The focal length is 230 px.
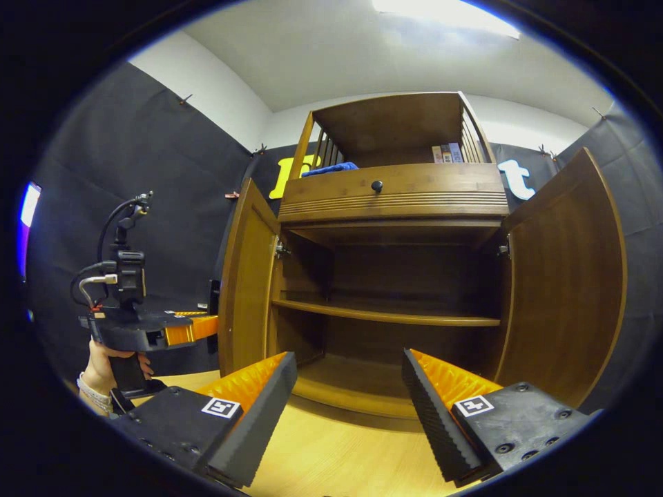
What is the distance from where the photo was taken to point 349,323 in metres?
0.78

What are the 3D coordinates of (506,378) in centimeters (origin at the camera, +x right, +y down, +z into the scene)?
(28.5, 24.6, 21.5)

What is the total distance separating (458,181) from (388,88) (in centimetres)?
197.3

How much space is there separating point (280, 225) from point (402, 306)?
0.51 metres

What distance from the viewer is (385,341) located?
71.4cm

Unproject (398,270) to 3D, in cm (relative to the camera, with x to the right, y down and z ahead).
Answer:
(23.7, 9.1, 75.9)

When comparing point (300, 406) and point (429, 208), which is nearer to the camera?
point (429, 208)

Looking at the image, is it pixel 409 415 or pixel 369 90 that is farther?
pixel 369 90

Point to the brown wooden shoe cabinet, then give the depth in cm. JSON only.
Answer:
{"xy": [391, 200], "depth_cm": 44.3}

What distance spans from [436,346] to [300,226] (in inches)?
24.97

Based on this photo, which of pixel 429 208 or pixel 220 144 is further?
pixel 220 144

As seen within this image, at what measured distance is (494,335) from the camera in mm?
326

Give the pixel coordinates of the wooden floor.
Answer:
(331, 456)

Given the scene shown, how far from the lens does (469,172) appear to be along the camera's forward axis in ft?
1.24

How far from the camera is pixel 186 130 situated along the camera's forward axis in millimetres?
765

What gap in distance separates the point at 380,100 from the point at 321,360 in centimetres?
111.4

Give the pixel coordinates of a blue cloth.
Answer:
(327,169)

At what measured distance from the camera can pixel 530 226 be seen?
0.750ft

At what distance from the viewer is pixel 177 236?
817 millimetres

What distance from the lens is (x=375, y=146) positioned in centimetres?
87.4
